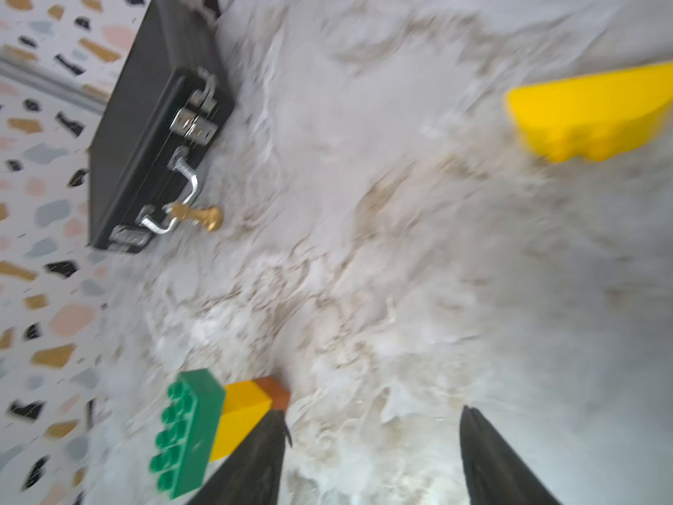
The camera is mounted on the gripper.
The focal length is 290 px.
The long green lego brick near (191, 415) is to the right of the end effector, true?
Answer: No.
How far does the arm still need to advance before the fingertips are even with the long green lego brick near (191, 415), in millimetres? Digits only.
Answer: 54
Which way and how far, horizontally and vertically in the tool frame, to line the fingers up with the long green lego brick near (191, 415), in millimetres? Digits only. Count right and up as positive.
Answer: [-112, -71]
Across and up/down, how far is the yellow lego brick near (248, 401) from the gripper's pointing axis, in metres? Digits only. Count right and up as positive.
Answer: [-0.093, -0.096]
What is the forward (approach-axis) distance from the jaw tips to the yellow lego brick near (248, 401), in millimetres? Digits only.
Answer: 84
